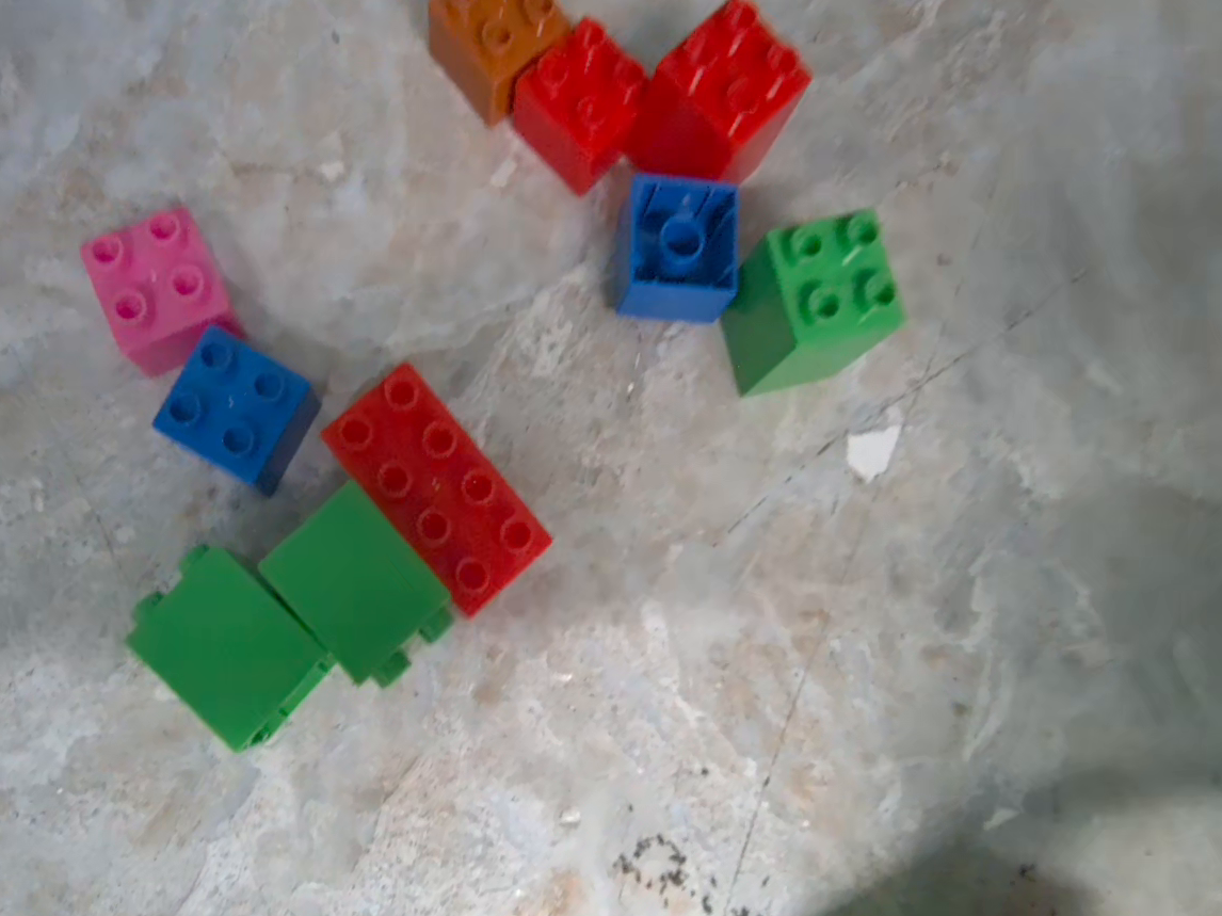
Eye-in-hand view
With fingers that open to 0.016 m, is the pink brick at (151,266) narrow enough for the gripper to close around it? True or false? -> False
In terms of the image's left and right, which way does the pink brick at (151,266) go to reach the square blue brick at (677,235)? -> Right
